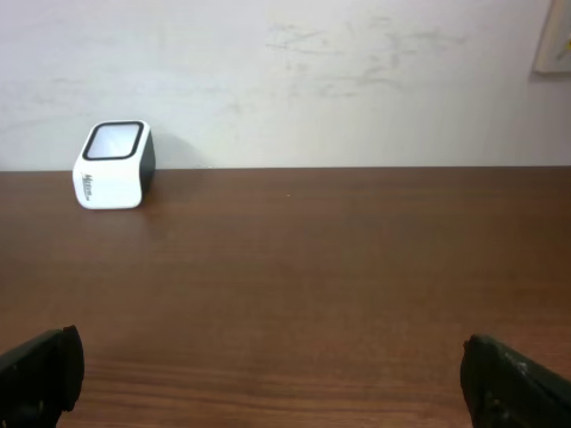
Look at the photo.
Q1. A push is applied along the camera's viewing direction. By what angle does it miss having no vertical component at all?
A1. About 30 deg

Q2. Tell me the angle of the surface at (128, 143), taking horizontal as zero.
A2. About 19 deg

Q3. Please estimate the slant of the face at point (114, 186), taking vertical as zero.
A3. About 4 deg

